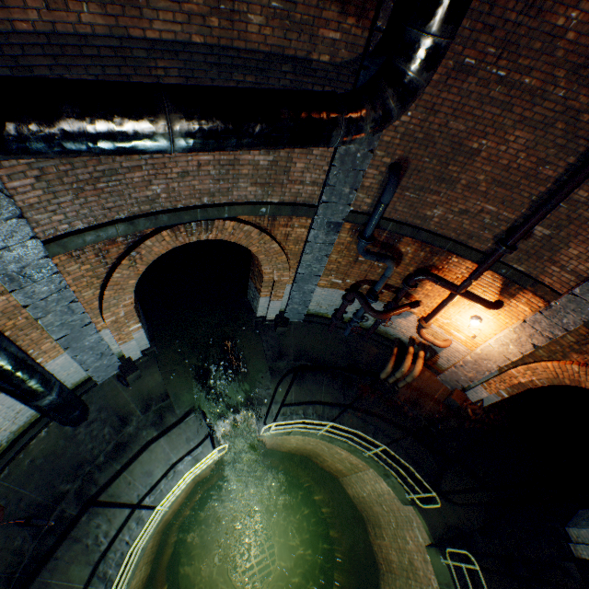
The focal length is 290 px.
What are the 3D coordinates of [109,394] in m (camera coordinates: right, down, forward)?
(-4.75, 2.57, 7.59)

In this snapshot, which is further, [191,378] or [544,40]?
[191,378]

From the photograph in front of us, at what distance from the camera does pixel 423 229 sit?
6570 mm

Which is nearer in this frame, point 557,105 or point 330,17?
point 330,17

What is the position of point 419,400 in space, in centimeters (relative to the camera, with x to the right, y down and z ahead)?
(396, 338, 935)

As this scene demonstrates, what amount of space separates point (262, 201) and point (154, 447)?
21.4 ft

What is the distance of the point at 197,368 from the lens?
29.2ft

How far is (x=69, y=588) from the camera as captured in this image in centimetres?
571

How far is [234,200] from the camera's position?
580 cm

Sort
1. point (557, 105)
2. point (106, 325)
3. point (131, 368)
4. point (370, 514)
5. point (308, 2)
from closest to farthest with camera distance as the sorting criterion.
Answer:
point (308, 2)
point (557, 105)
point (106, 325)
point (131, 368)
point (370, 514)

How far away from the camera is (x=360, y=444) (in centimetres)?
835

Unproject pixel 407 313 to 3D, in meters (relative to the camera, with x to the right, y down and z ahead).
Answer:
(3.34, 0.56, 8.73)

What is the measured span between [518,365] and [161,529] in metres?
12.0

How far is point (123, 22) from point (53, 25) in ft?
2.23

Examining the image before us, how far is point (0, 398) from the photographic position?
218 inches

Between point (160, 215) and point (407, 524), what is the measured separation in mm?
10837

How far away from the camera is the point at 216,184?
17.7 feet

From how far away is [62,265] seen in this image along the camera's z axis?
4.91 metres

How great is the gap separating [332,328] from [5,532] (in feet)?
28.8

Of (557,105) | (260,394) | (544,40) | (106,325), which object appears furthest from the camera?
(260,394)

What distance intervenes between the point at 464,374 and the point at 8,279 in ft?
34.5

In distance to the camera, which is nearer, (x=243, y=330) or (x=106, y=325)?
(x=106, y=325)

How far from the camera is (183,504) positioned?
446 inches
